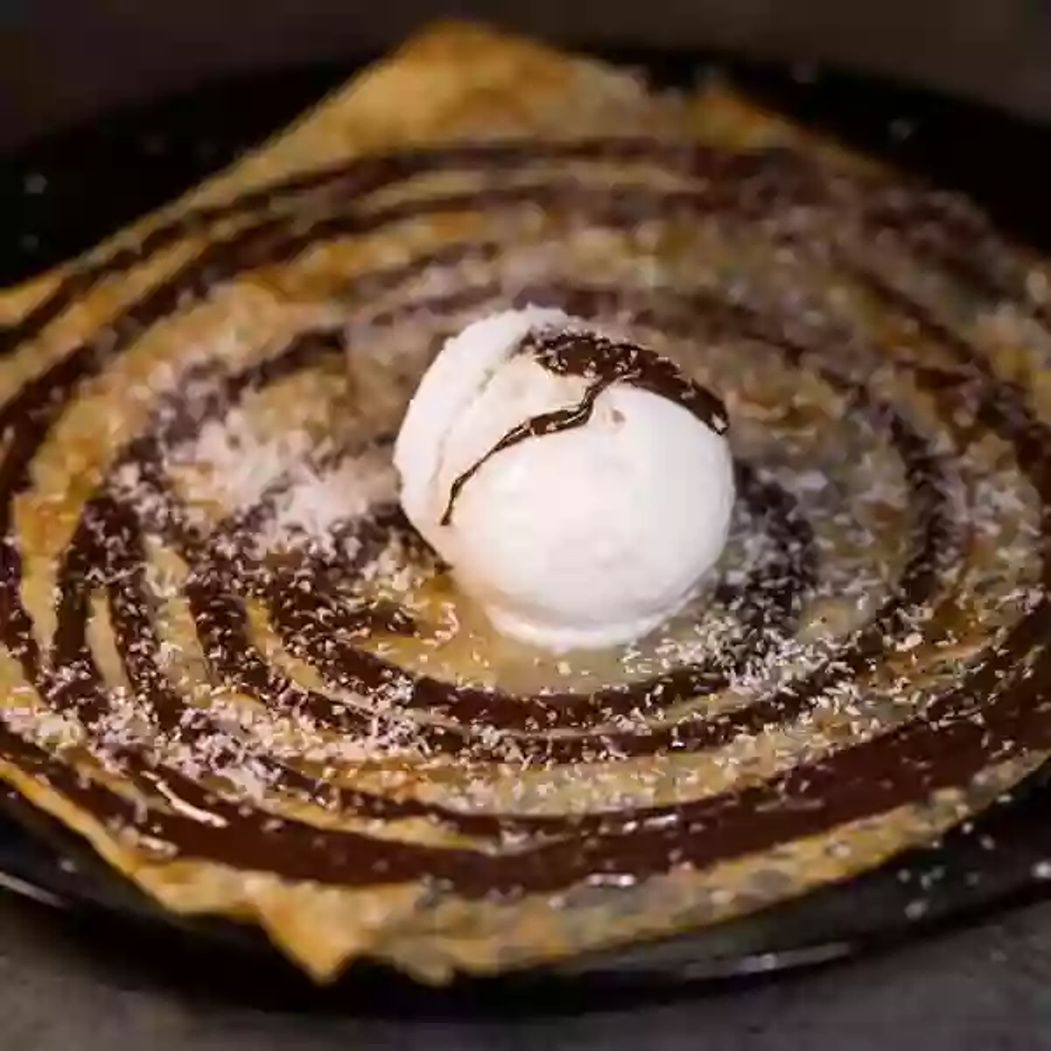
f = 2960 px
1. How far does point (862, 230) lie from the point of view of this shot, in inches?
20.6
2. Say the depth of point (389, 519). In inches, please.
19.0
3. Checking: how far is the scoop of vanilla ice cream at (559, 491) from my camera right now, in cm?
45.4
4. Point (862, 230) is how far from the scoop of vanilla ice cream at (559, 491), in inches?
3.9
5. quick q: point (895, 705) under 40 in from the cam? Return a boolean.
True
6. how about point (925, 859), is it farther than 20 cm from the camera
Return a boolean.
True
